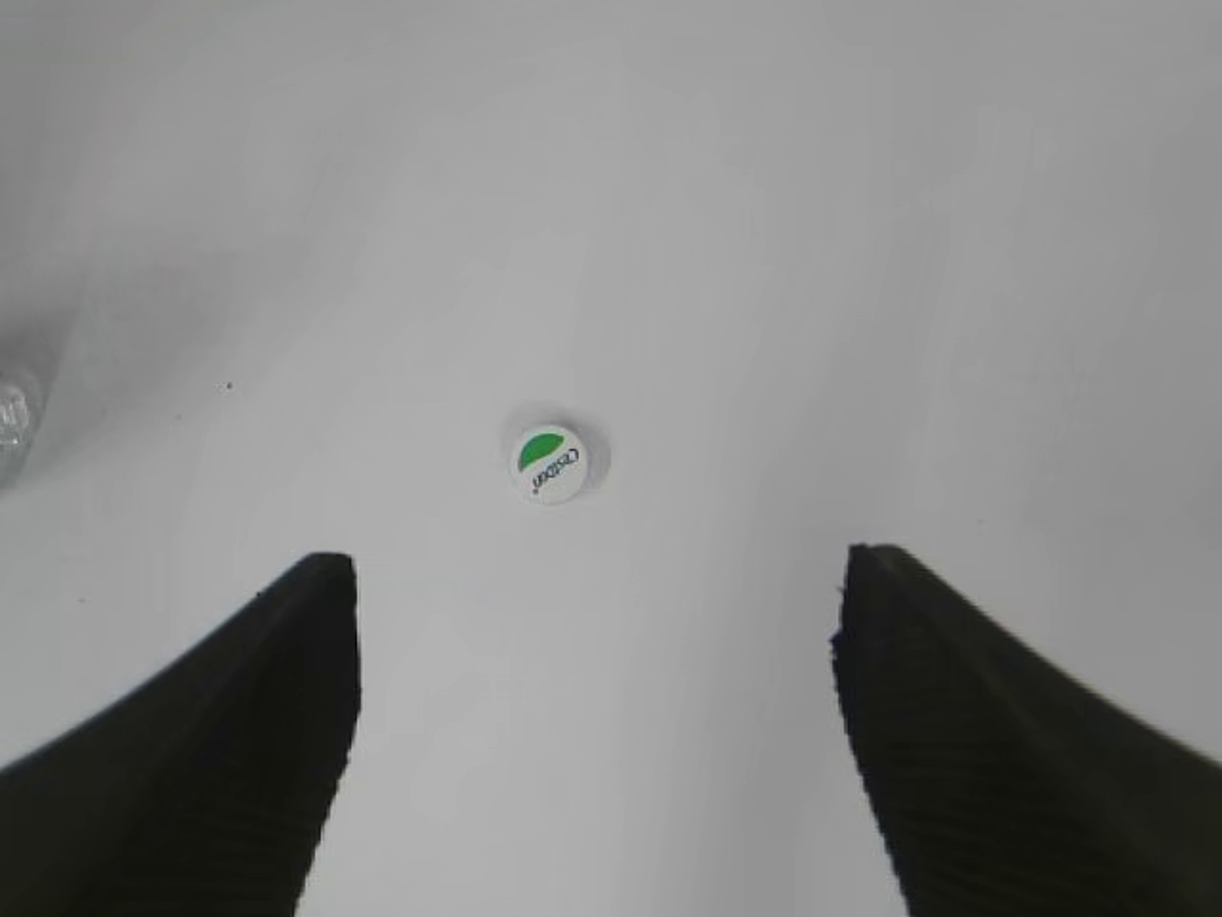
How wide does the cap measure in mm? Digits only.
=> 29
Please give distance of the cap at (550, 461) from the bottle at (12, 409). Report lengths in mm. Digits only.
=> 199
